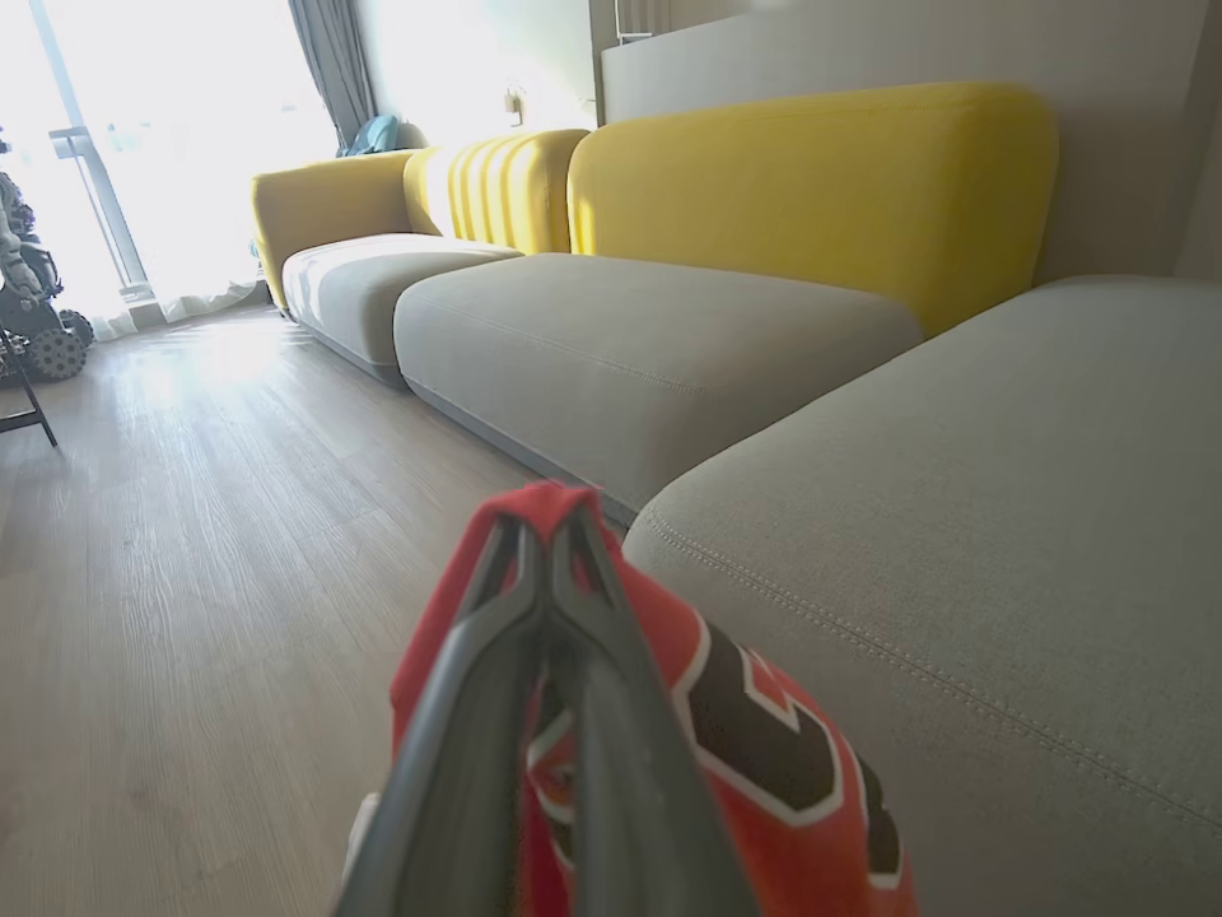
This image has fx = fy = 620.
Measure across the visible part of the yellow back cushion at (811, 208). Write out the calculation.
True size ≈ 116.5 cm
Endpoints: (570, 208), (1046, 208)
Size in pixels = 1046 - 570 = 476 px
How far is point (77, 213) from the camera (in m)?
3.098
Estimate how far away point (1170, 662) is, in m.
0.345
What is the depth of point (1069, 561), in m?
0.416
